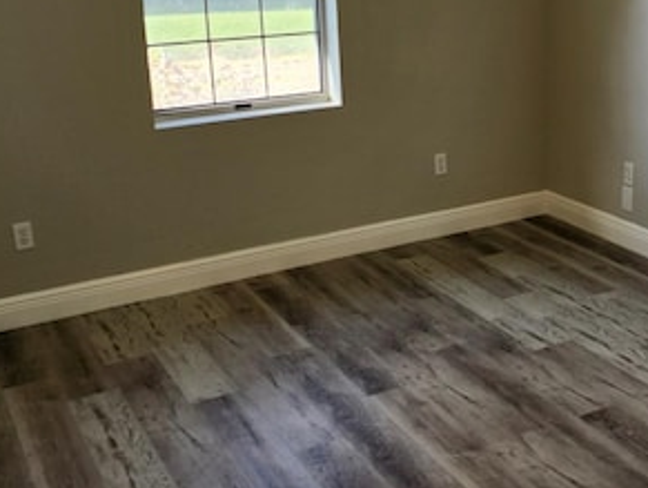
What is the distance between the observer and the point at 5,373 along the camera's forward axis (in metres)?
3.73

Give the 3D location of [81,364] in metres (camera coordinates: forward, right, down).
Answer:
(3.77, -0.89, 0.44)

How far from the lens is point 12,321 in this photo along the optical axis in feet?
13.5

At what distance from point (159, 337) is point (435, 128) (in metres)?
1.69

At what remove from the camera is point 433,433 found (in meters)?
3.08

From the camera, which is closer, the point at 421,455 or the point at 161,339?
the point at 421,455

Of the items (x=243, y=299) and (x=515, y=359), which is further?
(x=243, y=299)

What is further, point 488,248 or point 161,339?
point 488,248

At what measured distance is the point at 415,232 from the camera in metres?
4.79

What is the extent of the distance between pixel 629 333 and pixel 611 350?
18 centimetres

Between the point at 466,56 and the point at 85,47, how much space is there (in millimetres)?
1801

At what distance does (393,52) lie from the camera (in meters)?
4.45

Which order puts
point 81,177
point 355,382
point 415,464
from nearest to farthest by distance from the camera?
point 415,464 → point 355,382 → point 81,177

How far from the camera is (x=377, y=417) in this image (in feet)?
10.5

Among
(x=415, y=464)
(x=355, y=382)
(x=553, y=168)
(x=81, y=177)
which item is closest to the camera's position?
(x=415, y=464)

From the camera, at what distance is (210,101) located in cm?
429

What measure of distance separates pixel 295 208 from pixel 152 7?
1117mm

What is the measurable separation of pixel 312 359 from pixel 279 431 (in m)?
0.51

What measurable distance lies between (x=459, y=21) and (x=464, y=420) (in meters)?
2.19

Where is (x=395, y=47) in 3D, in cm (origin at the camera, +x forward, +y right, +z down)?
(445, 34, -94)

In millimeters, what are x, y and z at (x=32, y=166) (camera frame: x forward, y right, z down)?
(3964, -1146, -322)

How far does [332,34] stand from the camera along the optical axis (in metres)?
4.33

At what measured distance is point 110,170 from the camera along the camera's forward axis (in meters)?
4.10
